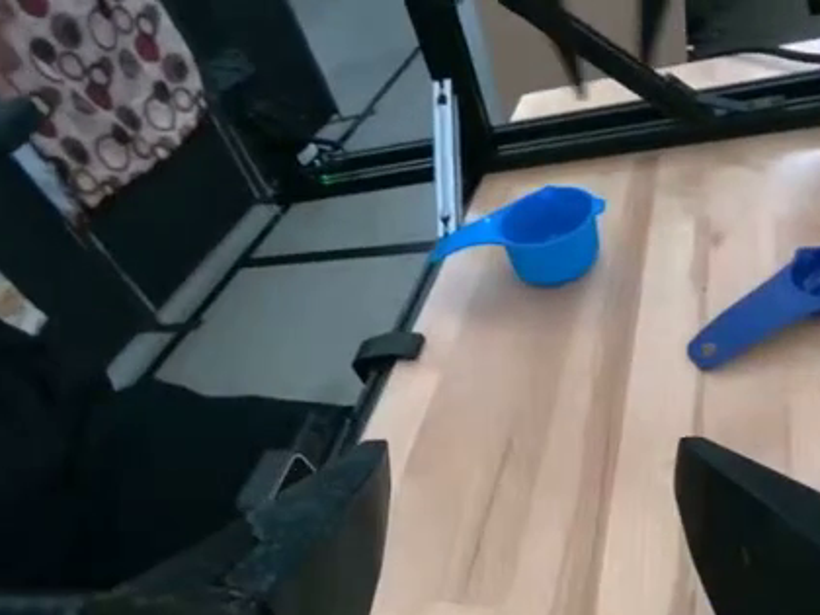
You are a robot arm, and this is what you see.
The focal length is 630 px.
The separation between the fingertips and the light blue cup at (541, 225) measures 436 mm.
